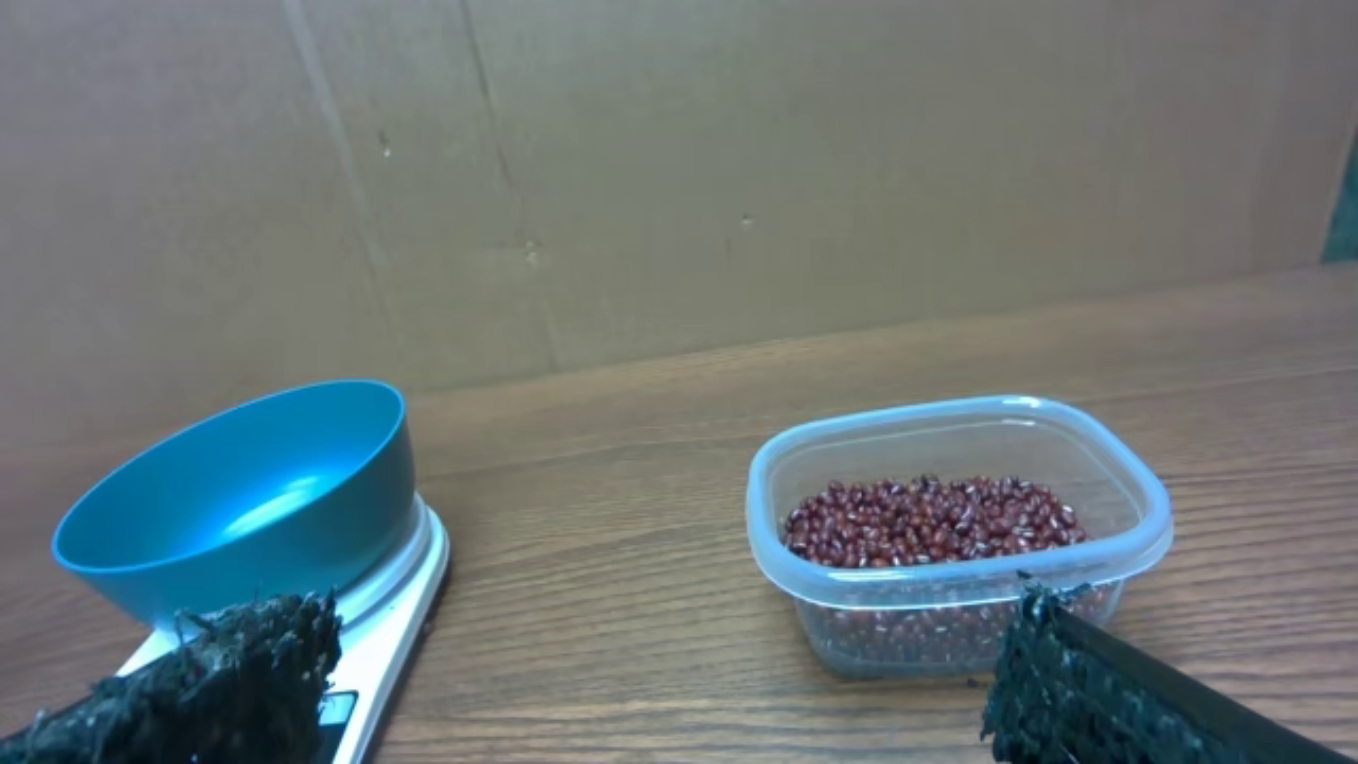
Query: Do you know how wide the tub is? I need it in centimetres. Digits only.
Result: 15.2
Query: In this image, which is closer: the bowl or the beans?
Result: beans
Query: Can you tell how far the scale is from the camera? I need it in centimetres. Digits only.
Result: 35.2
